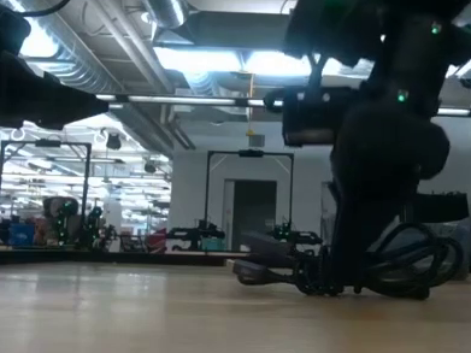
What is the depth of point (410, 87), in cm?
28.8
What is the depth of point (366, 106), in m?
0.223
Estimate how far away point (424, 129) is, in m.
0.219
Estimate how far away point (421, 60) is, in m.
0.291
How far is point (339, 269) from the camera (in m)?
0.283
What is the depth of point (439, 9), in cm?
31.6
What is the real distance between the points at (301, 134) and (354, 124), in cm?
9.5
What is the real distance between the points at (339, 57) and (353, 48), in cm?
1.5
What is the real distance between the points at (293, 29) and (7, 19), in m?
0.286
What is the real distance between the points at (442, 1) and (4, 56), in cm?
36.9
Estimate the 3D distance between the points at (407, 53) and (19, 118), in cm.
34.6
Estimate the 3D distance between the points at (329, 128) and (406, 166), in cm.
6.8
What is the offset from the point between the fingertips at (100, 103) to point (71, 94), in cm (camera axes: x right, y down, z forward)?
-1.6, -0.1, -2.5
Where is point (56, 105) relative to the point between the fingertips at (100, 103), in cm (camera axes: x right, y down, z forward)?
-2.9, 1.0, -2.9
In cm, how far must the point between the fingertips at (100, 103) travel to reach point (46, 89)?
4.8
